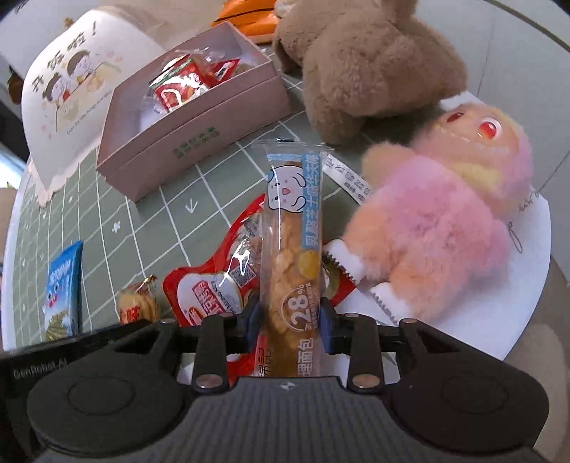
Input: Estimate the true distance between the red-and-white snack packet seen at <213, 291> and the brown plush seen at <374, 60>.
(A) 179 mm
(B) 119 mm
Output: A
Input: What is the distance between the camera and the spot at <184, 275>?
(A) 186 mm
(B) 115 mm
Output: A
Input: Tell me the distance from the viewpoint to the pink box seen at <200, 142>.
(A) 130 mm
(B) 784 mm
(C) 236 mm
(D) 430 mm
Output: C
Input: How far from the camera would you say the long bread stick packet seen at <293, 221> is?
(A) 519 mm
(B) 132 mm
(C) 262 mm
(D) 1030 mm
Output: B
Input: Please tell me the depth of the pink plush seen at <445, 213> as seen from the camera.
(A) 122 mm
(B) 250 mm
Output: A
